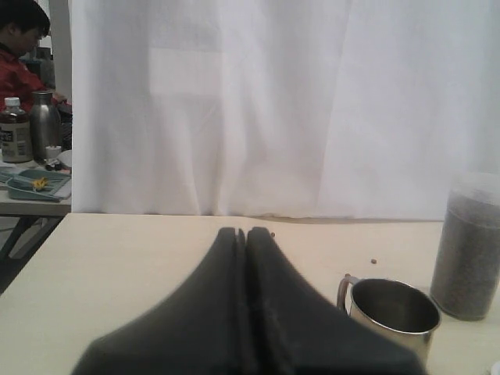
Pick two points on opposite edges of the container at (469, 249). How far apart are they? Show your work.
Physical span ≈ 16.4 cm
Edge pixels: (457, 319), (483, 190)
Span in the image = sqrt((483 - 457)^2 + (319 - 190)^2) = 132 px
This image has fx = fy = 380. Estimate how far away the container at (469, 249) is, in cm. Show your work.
Depth = focal length * physical span / span in the image = 380 * 16.4 / 132 = 47.2 cm
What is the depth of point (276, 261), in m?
0.093
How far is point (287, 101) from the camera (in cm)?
64.4
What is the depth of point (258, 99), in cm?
63.6
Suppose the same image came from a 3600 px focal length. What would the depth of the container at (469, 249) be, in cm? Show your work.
Depth = focal length * physical span / span in the image = 3600 * 16.4 / 132 = 447.3 cm
